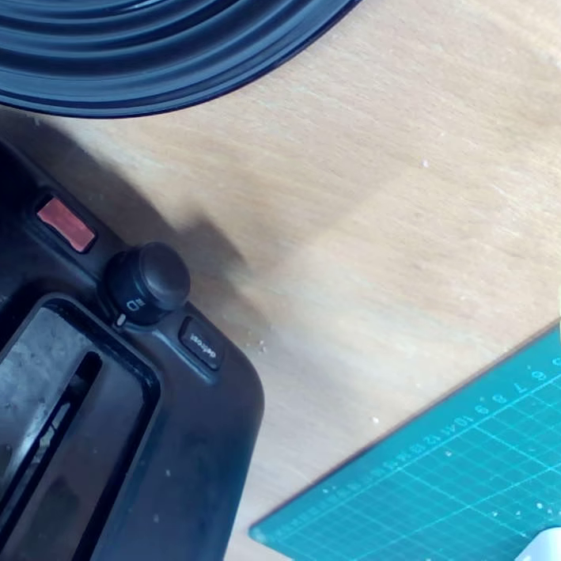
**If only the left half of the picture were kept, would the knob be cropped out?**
no

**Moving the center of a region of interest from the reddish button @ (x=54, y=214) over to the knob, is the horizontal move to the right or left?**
right

